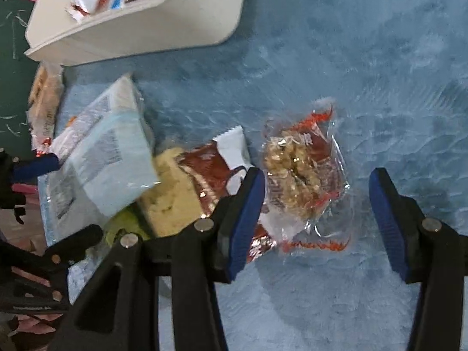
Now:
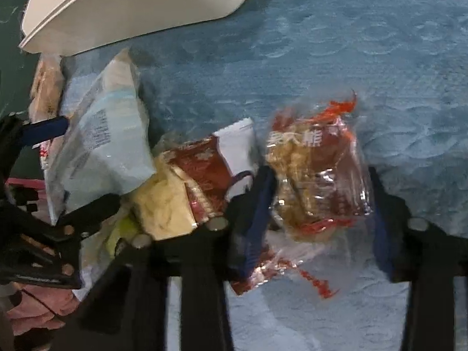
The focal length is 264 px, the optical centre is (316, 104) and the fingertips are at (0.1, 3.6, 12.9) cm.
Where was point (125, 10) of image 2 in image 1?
[132, 37]
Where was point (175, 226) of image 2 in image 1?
[178, 211]
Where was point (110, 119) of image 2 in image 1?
[119, 138]
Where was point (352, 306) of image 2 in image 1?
[319, 277]
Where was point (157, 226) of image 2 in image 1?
[159, 212]
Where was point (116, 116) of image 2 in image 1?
[124, 135]
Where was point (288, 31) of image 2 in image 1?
[267, 57]
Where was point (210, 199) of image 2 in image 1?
[214, 189]
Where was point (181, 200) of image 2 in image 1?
[186, 189]
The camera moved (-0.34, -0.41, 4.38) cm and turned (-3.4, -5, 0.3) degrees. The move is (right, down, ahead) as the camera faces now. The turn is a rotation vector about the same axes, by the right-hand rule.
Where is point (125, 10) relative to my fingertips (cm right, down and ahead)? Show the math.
Match in image 1: (132, 37)
Lens distortion: too large to triangulate
Depth ≈ 12.1 cm
Right of the camera ≈ -11.5 cm
Down from the camera ≈ -5.7 cm
From the fingertips = (right, down, depth) − fingertips = (-11.5, -5.7, 12.1) − (0.1, 3.6, 12.9) = (-11.6, -9.3, -0.8) cm
Would the fingertips close on that exact spot? no
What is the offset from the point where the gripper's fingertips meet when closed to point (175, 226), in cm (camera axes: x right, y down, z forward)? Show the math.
Match in image 1: (178, 211)
Lens distortion: too large to triangulate
Depth ≈ 11.9 cm
Right of the camera ≈ -7.8 cm
Down from the camera ≈ 6.7 cm
From the fingertips = (right, down, depth) − fingertips = (-7.8, 6.7, 11.9) − (0.1, 3.6, 12.9) = (-7.9, 3.1, -1.0) cm
Would the fingertips close on that exact spot? no
